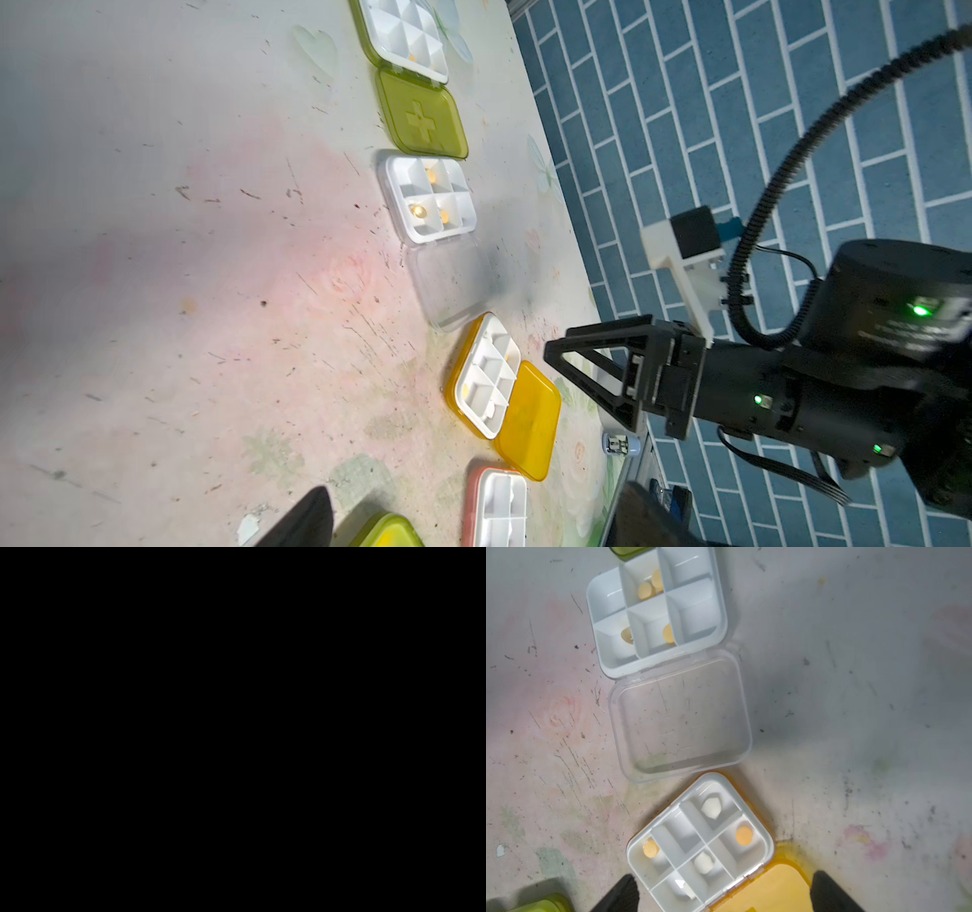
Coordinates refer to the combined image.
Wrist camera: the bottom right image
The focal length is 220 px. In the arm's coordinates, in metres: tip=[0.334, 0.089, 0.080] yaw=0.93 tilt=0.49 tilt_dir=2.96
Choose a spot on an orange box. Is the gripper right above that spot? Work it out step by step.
Orange box: pixel (699, 846)
Spot straight below the gripper: (738, 831)
Gap right in the picture ≈ -0.026 m
Gap up in the picture ≈ -0.009 m
Picture right, in the arm's axes = (cos(yaw), sin(yaw)) = (cos(0.93), sin(0.93)) = (0.598, 0.802)
Picture up, in the arm's axes = (-sin(yaw), cos(yaw)) = (-0.802, 0.598)
Move = gap right · picture right + gap up · picture up = -0.026 · (0.598, 0.802) + (-0.009) · (-0.802, 0.598) = (-0.008, -0.026) m
New position = tip + move = (0.334, 0.089) + (-0.008, -0.026) = (0.326, 0.063) m
Length of the move = √((-0.008)² + (-0.026)²) = 0.027 m
Lined up (within 0.02 m)? 0.027 ≥ 0.02, so no
